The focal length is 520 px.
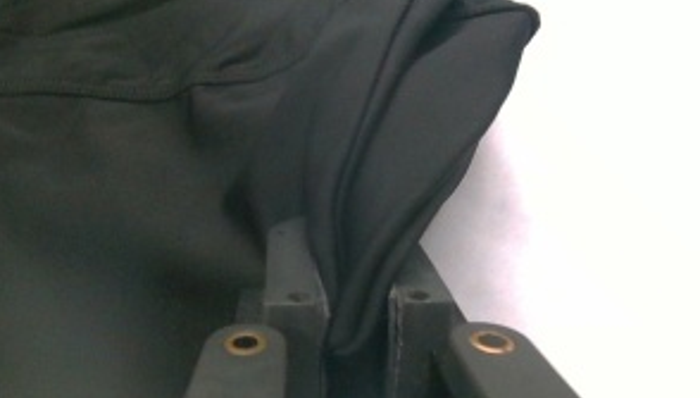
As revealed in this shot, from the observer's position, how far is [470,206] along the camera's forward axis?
0.550ft

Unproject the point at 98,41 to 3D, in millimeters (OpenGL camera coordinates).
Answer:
(-106, 66, -211)

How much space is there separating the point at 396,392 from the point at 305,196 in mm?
49

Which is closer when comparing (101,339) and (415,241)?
(415,241)

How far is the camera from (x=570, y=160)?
0.579 feet

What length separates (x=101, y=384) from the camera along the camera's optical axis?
117 mm

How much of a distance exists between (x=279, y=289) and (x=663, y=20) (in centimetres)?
20.8

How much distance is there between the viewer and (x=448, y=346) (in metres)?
0.071

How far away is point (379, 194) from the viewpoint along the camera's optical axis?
0.096 metres

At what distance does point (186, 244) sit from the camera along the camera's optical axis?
0.152 metres

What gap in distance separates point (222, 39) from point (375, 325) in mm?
153

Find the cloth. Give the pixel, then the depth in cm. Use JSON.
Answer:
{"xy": [144, 148], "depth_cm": 17.8}

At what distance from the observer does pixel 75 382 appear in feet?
0.387

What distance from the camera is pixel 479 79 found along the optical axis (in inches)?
4.36

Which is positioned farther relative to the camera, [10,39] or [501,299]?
[10,39]

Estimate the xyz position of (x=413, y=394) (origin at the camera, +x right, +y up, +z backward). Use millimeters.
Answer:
(10, -30, -80)

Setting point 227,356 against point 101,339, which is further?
point 101,339

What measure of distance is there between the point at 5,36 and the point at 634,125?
24.8cm
